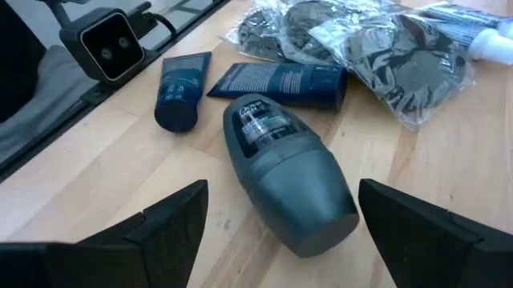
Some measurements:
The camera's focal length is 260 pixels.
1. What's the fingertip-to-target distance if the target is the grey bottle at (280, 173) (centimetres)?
Around 0.7 cm to the grey bottle at (280, 173).
